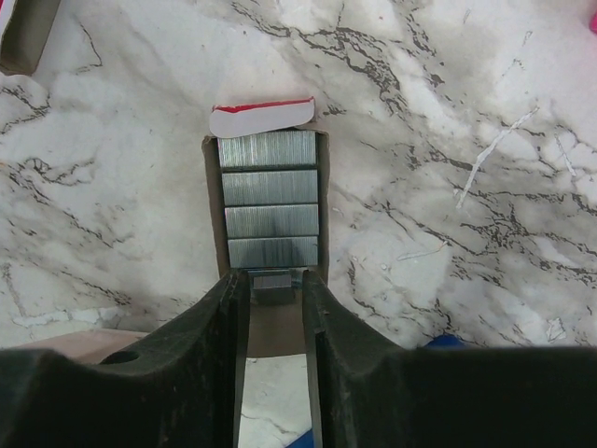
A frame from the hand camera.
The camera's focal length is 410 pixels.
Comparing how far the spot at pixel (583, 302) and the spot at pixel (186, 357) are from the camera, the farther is the spot at pixel (583, 302).
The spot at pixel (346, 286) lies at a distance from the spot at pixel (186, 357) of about 10.5 centimeters.
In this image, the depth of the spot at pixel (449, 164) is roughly 14.9 centimeters.
